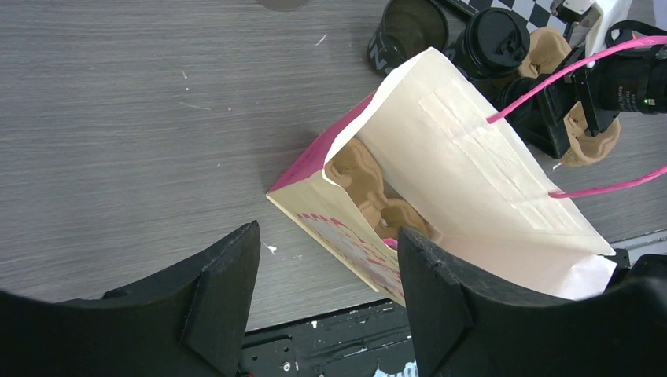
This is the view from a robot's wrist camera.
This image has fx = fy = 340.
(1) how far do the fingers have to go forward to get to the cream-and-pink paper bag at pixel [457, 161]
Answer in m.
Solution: 0.122 metres
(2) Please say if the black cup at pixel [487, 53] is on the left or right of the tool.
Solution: Right
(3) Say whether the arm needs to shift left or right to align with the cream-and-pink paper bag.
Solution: Right
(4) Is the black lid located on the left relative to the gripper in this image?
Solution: No
